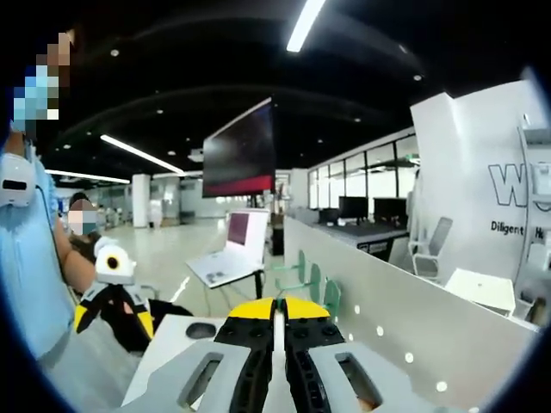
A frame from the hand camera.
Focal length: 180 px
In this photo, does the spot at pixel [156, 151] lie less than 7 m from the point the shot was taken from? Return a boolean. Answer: true
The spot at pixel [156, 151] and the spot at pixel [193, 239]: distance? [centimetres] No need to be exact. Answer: 268
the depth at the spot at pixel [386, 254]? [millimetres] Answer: 1963
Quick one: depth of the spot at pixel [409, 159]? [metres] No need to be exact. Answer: 2.74
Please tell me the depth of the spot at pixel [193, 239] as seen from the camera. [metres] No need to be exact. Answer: 4.61
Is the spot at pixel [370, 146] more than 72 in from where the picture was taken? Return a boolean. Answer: true
